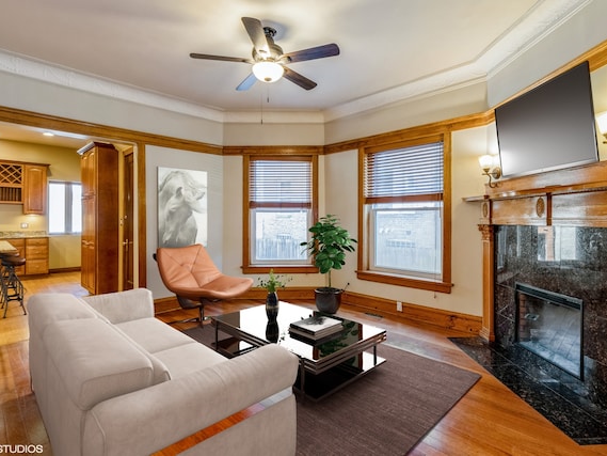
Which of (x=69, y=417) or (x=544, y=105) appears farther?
(x=544, y=105)

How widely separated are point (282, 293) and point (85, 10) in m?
3.96

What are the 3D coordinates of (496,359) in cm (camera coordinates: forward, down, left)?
(304, 120, -176)

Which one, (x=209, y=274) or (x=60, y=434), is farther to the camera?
(x=209, y=274)

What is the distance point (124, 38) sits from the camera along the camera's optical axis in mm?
3055

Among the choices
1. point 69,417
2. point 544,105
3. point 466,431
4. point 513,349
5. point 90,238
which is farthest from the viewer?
point 90,238

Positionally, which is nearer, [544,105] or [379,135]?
[544,105]

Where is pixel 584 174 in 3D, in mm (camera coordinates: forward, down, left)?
(2398, -381, -2004)

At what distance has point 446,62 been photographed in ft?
11.7

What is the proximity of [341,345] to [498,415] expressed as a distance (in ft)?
3.58

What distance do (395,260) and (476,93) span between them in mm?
2213

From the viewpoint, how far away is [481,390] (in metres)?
2.52

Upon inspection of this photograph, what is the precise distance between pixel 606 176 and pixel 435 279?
2167 mm

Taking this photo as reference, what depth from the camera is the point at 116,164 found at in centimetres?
520

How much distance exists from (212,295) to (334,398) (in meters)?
1.87

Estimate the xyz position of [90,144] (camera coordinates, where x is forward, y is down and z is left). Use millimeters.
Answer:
(5203, -1320, 3388)

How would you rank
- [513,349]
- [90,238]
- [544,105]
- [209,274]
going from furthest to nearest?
[90,238]
[209,274]
[513,349]
[544,105]

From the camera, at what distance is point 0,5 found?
2.57 meters

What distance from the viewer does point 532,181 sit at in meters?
2.88

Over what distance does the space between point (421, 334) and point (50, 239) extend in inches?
306

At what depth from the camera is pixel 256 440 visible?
147cm

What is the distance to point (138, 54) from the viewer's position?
132 inches

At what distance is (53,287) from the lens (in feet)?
19.5
